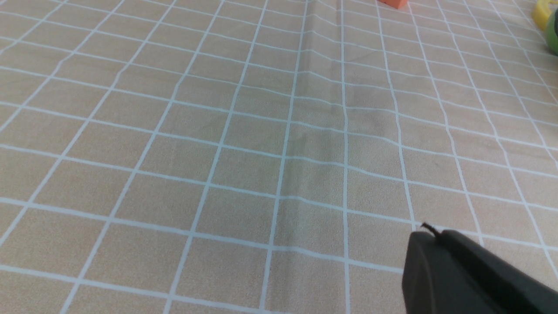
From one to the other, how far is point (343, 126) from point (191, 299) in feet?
0.644

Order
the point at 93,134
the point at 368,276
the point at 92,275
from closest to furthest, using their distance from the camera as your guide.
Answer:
the point at 92,275 < the point at 368,276 < the point at 93,134

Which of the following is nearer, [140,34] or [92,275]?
[92,275]

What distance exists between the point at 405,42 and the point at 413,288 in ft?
1.449

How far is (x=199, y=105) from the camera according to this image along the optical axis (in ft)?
1.057

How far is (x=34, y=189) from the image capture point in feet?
0.773

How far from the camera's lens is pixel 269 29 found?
0.445 meters

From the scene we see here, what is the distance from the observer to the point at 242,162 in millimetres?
285

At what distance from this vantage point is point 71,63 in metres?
0.330

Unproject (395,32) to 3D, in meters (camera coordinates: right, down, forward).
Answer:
(0.146, -0.167, 0.507)

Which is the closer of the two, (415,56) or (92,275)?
(92,275)

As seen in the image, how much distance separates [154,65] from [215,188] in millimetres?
153

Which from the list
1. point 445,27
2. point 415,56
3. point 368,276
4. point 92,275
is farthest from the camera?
point 445,27

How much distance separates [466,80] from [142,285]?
401 mm

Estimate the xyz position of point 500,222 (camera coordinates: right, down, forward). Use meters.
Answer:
(0.161, 0.045, 0.293)

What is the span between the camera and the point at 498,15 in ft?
2.079

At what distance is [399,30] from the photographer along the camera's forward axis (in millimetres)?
511

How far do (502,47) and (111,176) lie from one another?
0.523 m

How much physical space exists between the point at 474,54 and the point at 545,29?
0.131 metres

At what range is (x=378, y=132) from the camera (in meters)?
0.344

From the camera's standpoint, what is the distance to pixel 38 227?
0.714 ft

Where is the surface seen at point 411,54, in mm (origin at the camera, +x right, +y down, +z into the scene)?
(154, -128, 470)
